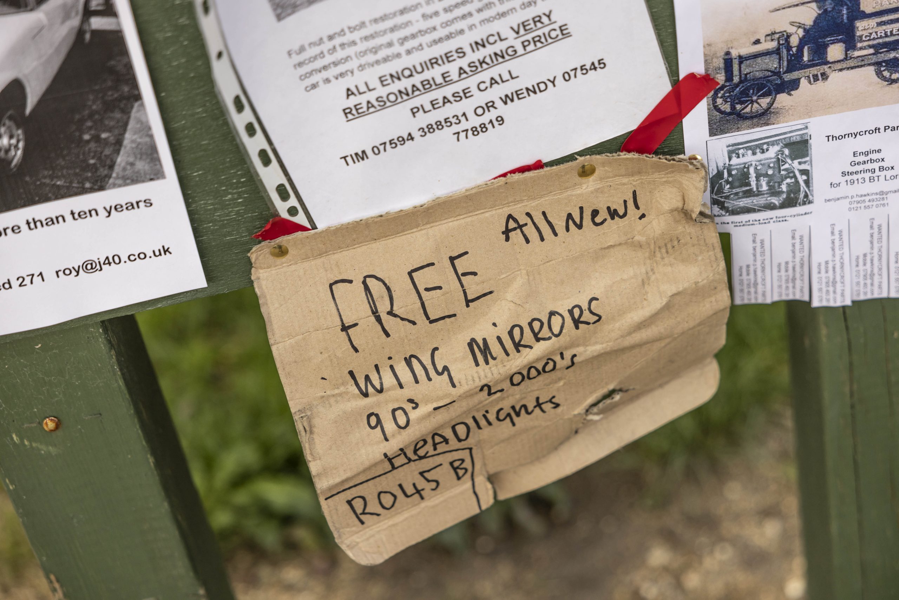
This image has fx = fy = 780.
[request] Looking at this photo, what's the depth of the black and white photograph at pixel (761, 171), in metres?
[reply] 0.440 m
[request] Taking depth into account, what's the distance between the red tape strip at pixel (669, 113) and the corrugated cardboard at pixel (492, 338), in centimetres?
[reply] 15.5 cm
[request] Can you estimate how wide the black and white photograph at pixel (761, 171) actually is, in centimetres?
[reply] 6.0 cm
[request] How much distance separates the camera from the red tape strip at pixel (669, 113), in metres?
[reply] 0.424 m
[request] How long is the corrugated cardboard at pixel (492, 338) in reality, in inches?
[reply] 10.1 in
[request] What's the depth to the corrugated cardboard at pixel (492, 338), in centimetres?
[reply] 43.4 cm
